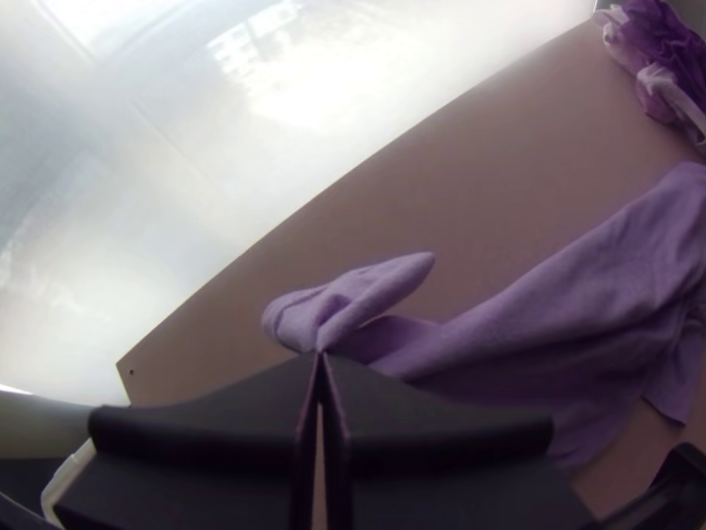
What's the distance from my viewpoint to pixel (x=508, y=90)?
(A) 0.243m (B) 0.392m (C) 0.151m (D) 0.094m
B
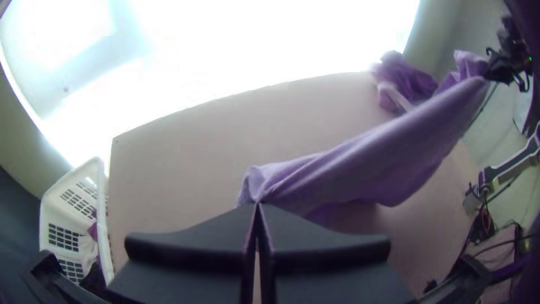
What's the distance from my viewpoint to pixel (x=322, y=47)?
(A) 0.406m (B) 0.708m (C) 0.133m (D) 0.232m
B
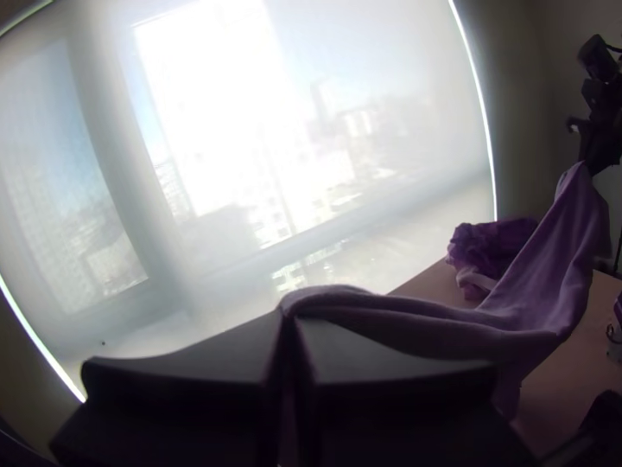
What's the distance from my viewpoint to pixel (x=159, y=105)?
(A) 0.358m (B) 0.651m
B
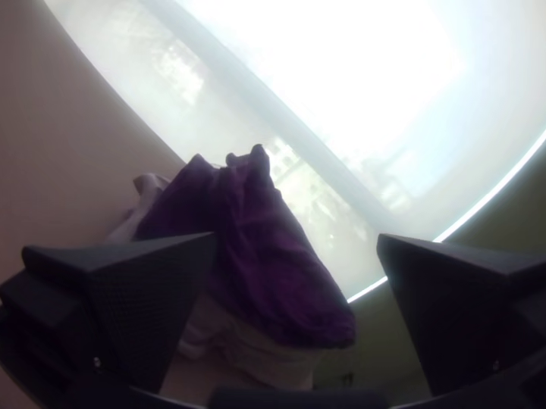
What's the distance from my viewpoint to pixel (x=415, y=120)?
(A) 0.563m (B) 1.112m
A
